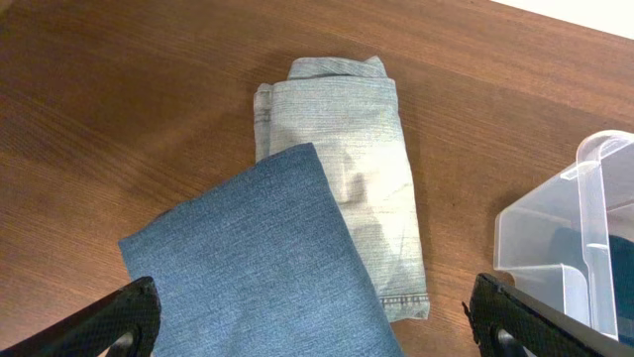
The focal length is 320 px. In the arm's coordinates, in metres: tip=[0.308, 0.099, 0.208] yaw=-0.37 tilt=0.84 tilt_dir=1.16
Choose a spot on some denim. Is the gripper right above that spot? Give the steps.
Denim: pixel (248, 256)
Going straight down, the gripper lands at: (306, 303)
Offset right in the picture ≈ -0.042 m
Offset up in the picture ≈ 0.031 m
Picture right, in the arm's axes = (cos(yaw), sin(yaw)) = (cos(-0.37), sin(-0.37)) = (0.932, -0.362)
Picture up, in the arm's axes = (-sin(yaw), cos(yaw)) = (0.362, 0.932)
Move = offset right × picture right + offset up × picture up = -0.042 × (0.932, -0.362) + 0.031 × (0.362, 0.932) = (-0.028, 0.044) m
Goal = tip + move = (0.308, 0.099) + (-0.028, 0.044) = (0.280, 0.143) m
Distance to move = √((-0.028)² + 0.044²) = 0.052 m
Lined up (within 0.02 m)? 0.052 ≥ 0.02, so no
